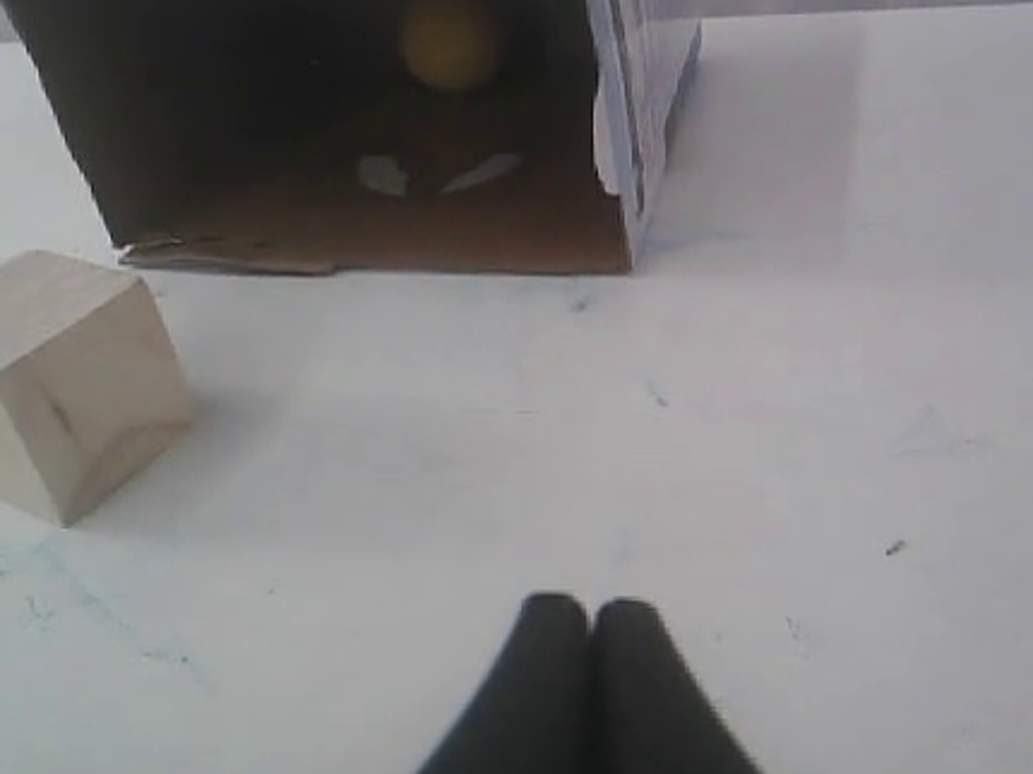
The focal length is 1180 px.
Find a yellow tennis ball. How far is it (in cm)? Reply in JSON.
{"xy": [452, 27], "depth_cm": 62.1}
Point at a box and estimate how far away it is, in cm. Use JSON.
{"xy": [212, 25], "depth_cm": 57.2}
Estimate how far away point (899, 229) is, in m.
0.488
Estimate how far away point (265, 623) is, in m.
0.347
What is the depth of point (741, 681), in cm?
31.1
